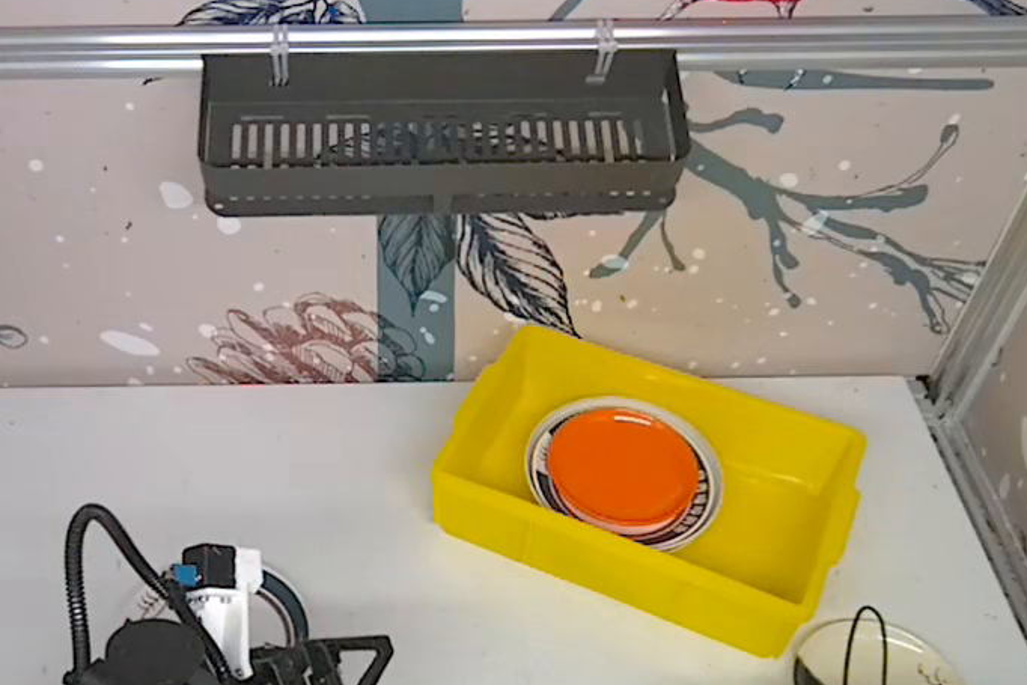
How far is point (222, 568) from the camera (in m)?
0.743
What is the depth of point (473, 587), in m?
1.081
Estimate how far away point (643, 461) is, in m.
1.130
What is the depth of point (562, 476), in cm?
109.9
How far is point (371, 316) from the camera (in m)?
1.233
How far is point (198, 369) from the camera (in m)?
1.282
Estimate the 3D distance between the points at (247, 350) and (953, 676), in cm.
79.5
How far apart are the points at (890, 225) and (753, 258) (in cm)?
13.7
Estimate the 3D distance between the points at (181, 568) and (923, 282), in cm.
90.3
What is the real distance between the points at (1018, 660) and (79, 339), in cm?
102.2
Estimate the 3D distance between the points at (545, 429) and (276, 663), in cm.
53.0
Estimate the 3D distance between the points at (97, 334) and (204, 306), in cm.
12.9
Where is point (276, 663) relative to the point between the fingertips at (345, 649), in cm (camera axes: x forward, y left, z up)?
-10.1, 4.3, 0.6
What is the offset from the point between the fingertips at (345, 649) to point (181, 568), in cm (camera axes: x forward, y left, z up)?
-6.6, 11.0, 6.5
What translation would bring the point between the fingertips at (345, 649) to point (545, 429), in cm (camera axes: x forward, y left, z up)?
33.5, -20.2, 18.0
